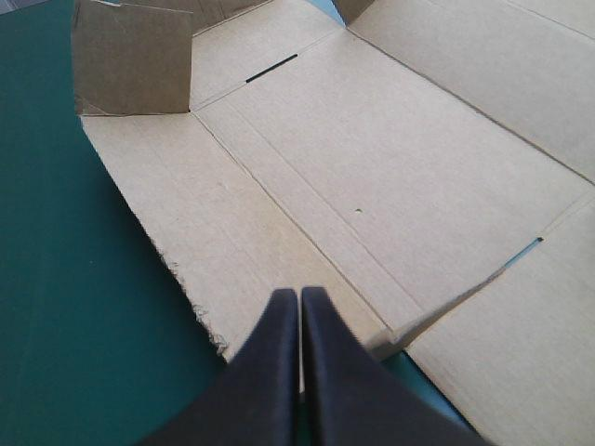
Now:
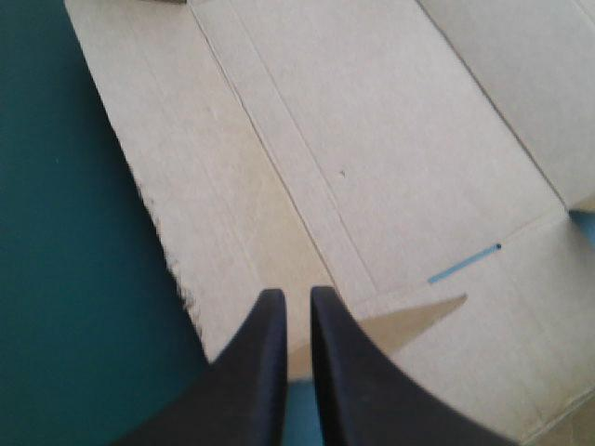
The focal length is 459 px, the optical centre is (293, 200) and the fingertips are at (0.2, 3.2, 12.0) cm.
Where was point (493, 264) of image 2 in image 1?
[539, 257]
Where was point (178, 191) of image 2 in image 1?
[199, 252]
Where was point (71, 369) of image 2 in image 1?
out of view
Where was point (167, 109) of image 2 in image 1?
[182, 189]
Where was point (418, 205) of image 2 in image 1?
[443, 220]
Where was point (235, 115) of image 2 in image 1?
[246, 184]
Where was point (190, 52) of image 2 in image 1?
[197, 145]
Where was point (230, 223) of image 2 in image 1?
[254, 271]
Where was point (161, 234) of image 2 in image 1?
[187, 290]
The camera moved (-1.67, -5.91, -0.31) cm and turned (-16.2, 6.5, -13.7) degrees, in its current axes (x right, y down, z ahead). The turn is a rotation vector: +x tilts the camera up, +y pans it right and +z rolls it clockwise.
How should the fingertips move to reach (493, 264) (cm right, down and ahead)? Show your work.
In image 1: (539, 257)
Lens distortion: small
Corrected for the turn = (539, 257) rotated by (16.2, -6.5, 13.7) degrees = (470, 175)
Disparity in y = 175 − 264 = -89 px
Pixels from centre = 175 − 200 = -25 px
Depth = (focal length × move down − pixels from centre × move ahead) ÷ disparity = (459 × (-5.91) − (-25) × (-0.31)) ÷ (-89) = (-2712.69 − 7.75) ÷ (-89) = -2720.44 ÷ (-89) = 30.6 cm
Right of the camera = (x − centre x) × depth ÷ focal length = (493 − 293) × 30.6 ÷ 459 = 13.3 cm
Down from the camera = (y − centre y) × depth ÷ focal length = (264 − 200) × 30.6 ÷ 459 = 4.3 cm
Offset = (right, down, depth) − fingertips = (13.3, 4.3, 30.6) − (0.2, 3.2, 12.0) = (13.1, 1.1, 18.6) cm
Is that point where the fingertips would close? no
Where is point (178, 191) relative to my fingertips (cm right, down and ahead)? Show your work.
In image 1: (199, 252)
Lens distortion: small
Corrected for the turn = (199, 252) rotated by (16.2, -6.5, 13.7) degrees = (147, 90)
Disparity in y = 90 − 191 = -101 px
Pixels from centre = 90 − 200 = -110 px
Depth = (focal length × move down − pixels from centre × move ahead) ÷ disparity = (459 × (-5.91) − (-110) × (-0.31)) ÷ (-101) = (-2712.69 − 34.1) ÷ (-101) = -2746.79 ÷ (-101) = 27.2 cm
Right of the camera = (x − centre x) × depth ÷ focal length = (178 − 293) × 27.2 ÷ 459 = -6.8 cm
Down from the camera = (y − centre y) × depth ÷ focal length = (191 − 200) × 27.2 ÷ 459 = -0.5 cm
Offset = (right, down, depth) − fingertips = (-6.8, -0.5, 27.2) − (0.2, 3.2, 12.0) = (-7.0, -3.7, 15.2) cm
Is that point where the fingertips would close? no
